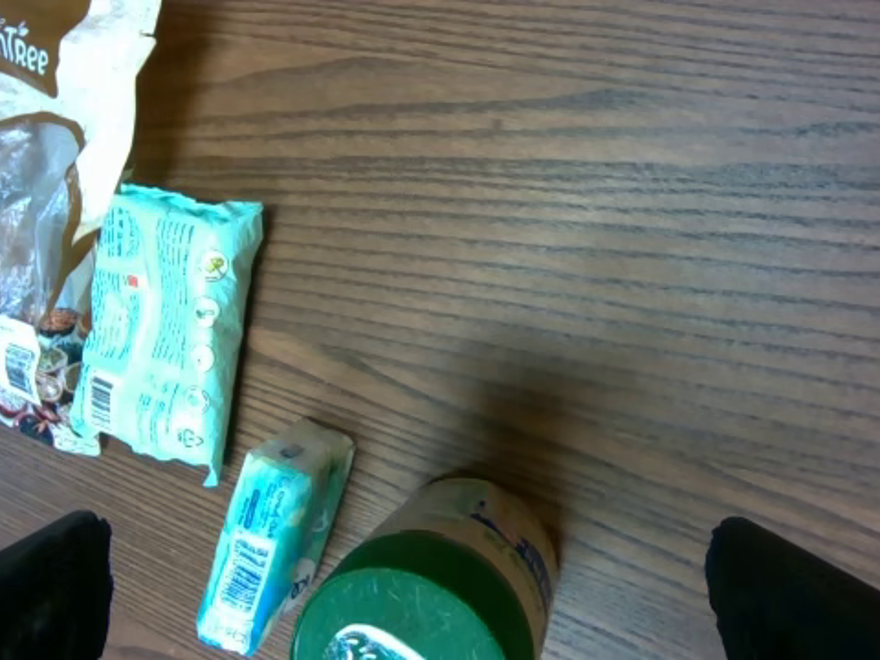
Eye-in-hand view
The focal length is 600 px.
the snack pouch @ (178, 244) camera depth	23.6 cm
